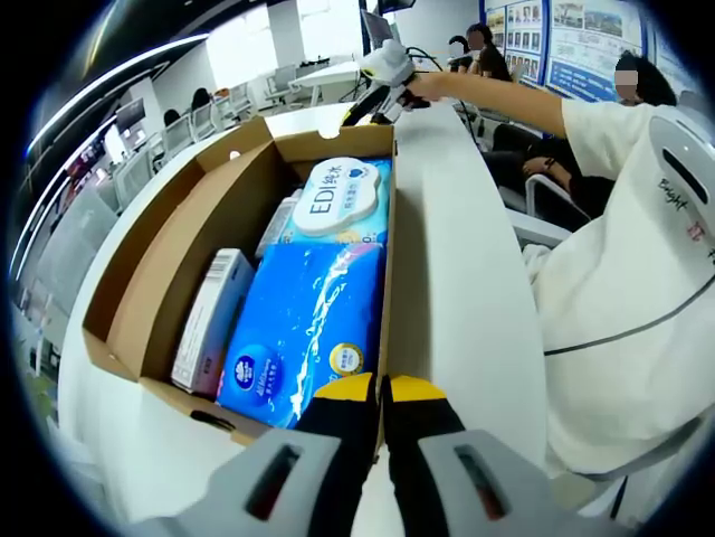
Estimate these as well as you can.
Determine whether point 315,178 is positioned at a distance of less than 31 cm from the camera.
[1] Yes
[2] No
1
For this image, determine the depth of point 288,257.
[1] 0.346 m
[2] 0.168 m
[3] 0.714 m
2
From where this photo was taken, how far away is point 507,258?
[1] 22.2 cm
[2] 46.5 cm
1
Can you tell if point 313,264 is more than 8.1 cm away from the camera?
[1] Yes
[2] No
1
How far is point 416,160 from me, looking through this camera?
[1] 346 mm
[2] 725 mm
1
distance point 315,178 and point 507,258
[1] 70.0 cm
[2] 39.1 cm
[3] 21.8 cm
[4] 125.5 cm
3
